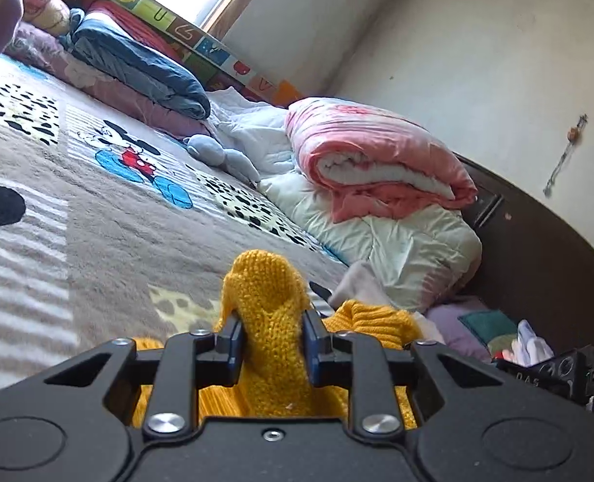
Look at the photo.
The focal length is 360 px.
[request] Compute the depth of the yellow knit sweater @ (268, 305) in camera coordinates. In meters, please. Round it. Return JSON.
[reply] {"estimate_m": 0.15}
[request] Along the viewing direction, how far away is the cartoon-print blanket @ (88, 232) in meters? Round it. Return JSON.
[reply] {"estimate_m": 0.31}
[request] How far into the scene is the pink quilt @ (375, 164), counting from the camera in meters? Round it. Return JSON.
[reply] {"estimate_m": 1.01}
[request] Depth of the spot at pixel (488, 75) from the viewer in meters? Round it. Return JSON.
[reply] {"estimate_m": 1.39}
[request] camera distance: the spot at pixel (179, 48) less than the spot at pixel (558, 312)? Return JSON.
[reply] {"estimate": false}
